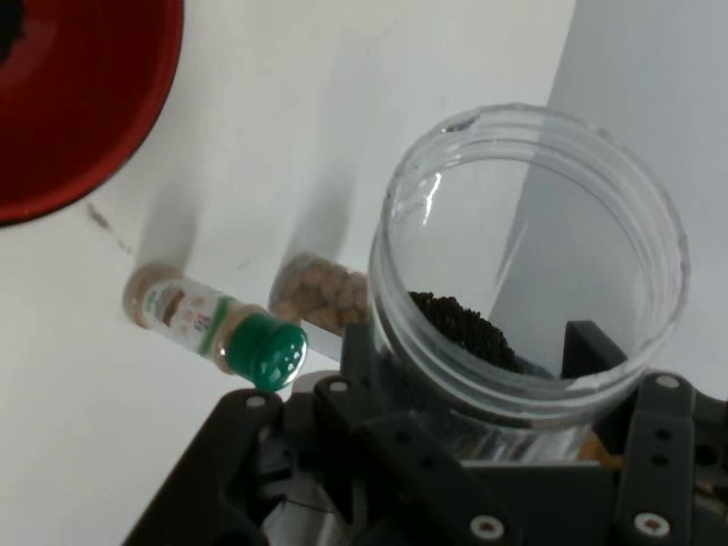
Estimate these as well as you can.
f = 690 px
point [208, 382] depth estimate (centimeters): 44.9
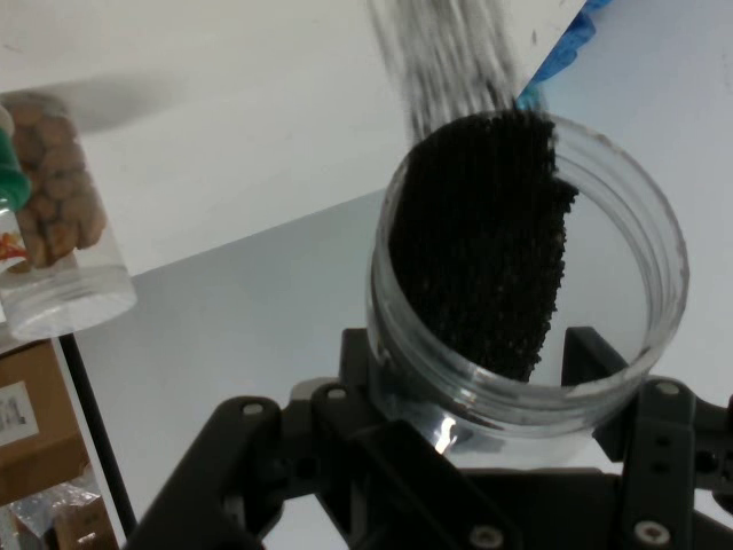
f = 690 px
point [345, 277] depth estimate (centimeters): 98.5
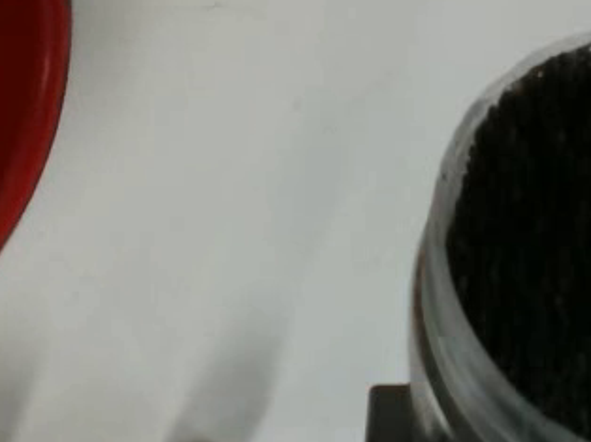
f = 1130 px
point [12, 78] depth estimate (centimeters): 28.5
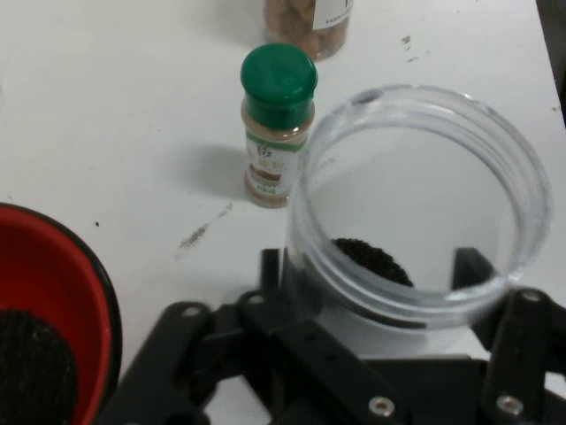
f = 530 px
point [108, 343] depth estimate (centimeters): 22.2
